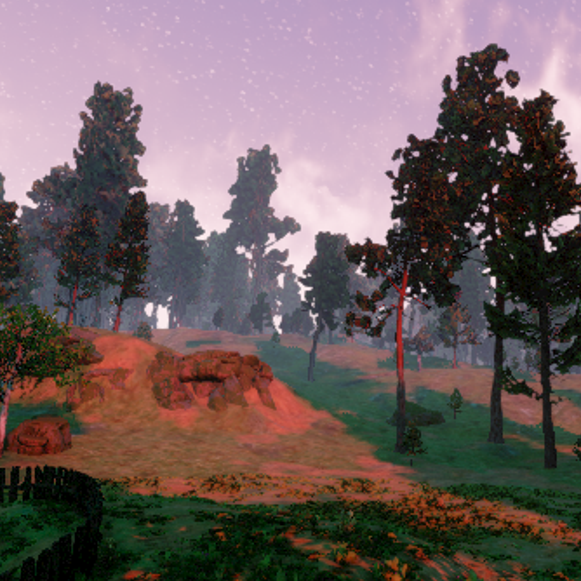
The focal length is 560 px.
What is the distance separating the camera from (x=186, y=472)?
38.7m

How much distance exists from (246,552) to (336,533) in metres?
2.53

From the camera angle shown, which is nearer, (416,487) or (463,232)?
(416,487)

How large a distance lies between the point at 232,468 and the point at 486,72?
48775 millimetres

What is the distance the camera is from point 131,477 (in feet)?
120

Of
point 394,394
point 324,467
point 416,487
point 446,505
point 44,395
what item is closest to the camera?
point 446,505

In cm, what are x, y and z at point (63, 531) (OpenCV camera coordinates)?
(-581, 641, 1579)

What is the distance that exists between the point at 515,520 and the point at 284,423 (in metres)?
33.9

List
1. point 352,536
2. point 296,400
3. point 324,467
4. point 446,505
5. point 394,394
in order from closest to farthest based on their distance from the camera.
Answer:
point 352,536 < point 446,505 < point 324,467 < point 296,400 < point 394,394

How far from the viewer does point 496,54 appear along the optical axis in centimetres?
5748

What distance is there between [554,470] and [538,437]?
15672mm

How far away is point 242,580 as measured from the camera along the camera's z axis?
1091cm

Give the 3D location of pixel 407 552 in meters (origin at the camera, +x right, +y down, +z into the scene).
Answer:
(3.13, 6.88, 14.03)

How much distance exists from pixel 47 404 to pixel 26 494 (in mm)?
34868

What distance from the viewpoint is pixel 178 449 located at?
4383 cm

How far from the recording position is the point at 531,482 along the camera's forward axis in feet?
121

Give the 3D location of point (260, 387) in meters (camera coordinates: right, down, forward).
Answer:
(-2.64, 10.04, 58.51)

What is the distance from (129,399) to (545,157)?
43590mm

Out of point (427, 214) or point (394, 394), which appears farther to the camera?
point (394, 394)

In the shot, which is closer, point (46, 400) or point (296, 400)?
point (46, 400)

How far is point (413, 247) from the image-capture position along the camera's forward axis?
5154 centimetres

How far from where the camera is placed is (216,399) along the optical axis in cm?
5488

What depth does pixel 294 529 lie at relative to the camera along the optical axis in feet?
46.5
